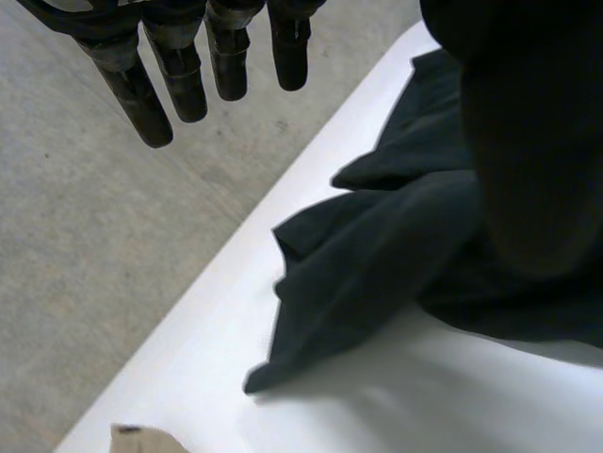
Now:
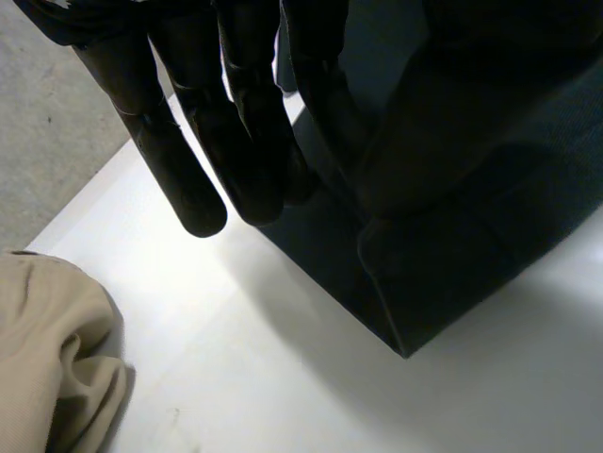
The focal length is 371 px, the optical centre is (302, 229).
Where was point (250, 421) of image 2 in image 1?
out of view
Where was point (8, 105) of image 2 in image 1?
[100, 273]
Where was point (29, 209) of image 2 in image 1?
[110, 365]
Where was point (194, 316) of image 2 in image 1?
out of view
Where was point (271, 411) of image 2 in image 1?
out of view
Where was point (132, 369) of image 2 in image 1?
out of view
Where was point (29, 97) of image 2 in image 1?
[118, 264]
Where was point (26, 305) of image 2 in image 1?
out of view
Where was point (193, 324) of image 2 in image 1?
out of view
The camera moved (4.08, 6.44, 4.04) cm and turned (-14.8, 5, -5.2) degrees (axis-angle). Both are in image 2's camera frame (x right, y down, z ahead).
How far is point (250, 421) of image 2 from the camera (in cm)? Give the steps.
Match in image 1: out of view, so can't triangulate
Depth by eye: about 13.8 cm
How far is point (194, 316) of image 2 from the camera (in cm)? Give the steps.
Match in image 1: out of view, so can't triangulate
Depth by eye: about 19.7 cm
